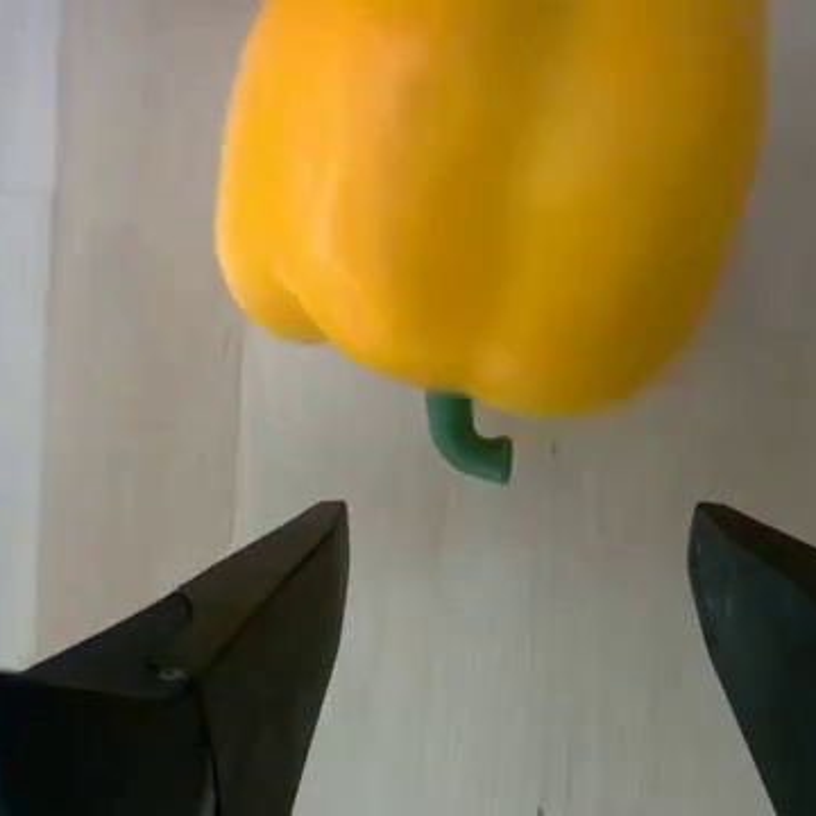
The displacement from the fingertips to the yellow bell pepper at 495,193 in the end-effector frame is zero centimetres to the left, five centimetres up and two centimetres back.
